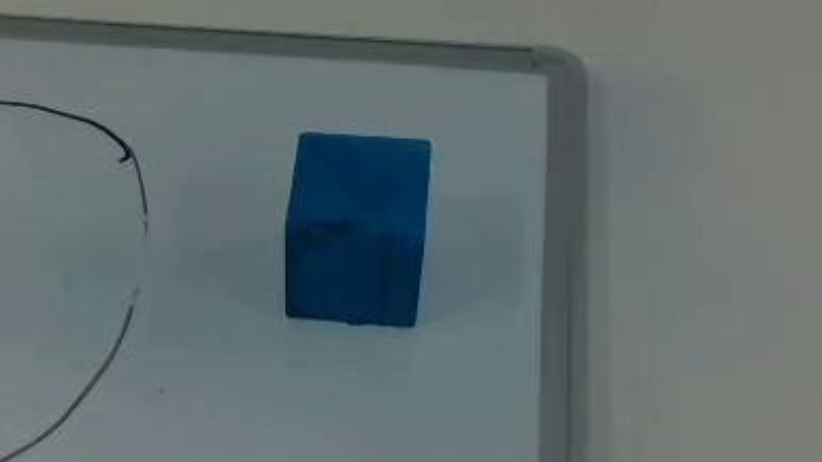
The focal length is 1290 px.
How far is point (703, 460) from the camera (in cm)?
44.3
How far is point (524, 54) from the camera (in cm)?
58.4
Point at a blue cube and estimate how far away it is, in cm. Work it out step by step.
Location: (360, 188)
Edge pixels: (348, 322), (362, 138)
Span in pixels = √((362 - 348)² + (322 - 138)²) = 185 px
True span ≈ 6.8 cm
Depth = focal length · true span / span in pixels = 1290 · 6.8 / 185 = 47.4 cm
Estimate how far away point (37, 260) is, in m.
0.508
